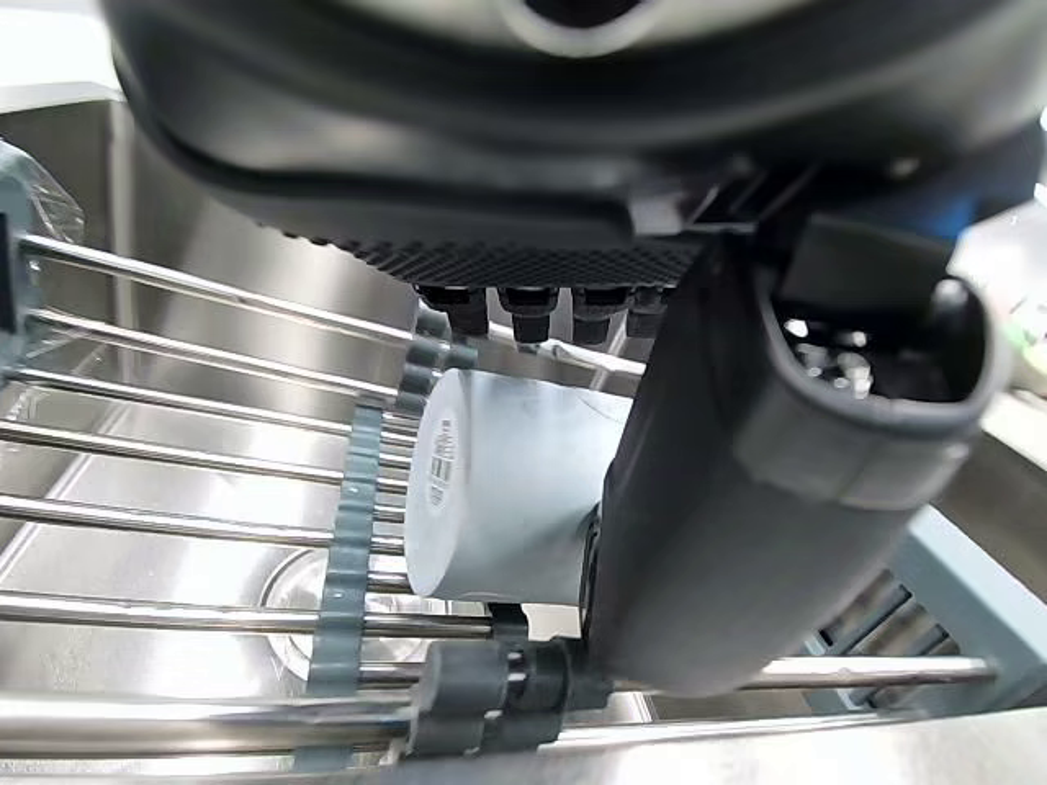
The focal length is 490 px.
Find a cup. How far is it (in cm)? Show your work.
Position in the image: (506, 491)
Opposite edges: (488, 600), (530, 380)
Apparent size = sqrt((530 - 488)**2 + (600 - 380)**2) = 224 px
Physical size ~ 5.5 cm
Depth = focal length * physical size / apparent size = 490 * 5.5 / 224 = 12.0 cm
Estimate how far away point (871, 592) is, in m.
0.191
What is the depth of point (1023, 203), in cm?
5.1
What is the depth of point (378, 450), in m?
0.175
